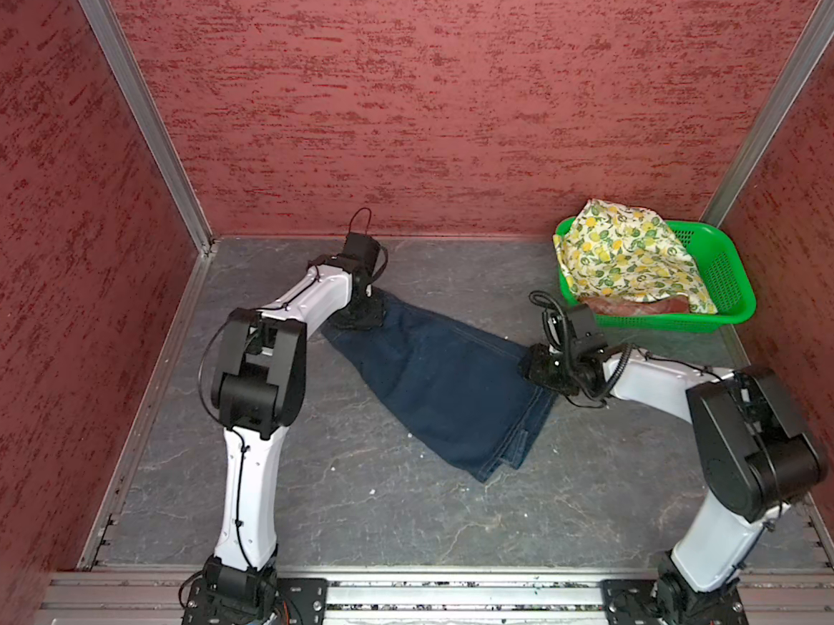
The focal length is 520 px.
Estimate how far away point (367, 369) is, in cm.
97.6
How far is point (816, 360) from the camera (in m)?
0.92
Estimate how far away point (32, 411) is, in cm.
73.2
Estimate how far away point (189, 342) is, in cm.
105.9
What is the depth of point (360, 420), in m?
0.94
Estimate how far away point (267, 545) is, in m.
0.66
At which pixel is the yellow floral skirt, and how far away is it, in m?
(614, 252), 1.148 m
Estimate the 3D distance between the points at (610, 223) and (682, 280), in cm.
19.0
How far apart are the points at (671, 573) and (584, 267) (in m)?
0.63
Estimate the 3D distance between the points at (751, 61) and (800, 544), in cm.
82.9
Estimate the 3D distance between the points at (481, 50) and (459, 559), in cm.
84.6
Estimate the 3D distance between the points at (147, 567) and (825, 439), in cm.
112.4
